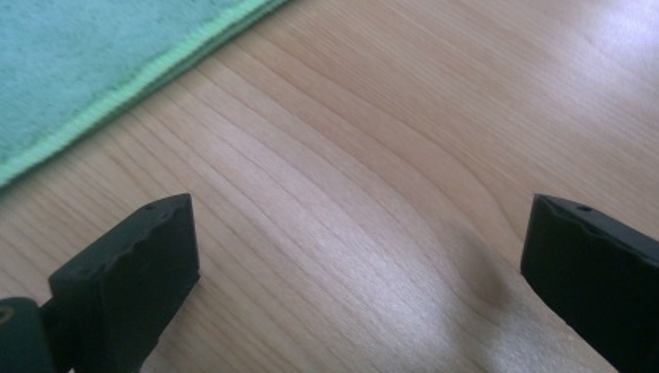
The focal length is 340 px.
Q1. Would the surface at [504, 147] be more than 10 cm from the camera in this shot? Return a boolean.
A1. true

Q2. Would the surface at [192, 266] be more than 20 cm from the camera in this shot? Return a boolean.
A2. false

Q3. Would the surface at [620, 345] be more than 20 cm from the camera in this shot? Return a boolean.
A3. false

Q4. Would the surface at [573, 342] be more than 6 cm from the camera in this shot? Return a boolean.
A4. true

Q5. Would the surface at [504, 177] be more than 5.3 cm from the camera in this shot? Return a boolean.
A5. true

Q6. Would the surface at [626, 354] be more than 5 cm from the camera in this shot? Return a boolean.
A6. true

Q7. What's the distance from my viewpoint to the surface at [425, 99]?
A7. approximately 13.4 cm

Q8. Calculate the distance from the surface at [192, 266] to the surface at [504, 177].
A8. approximately 10.5 cm

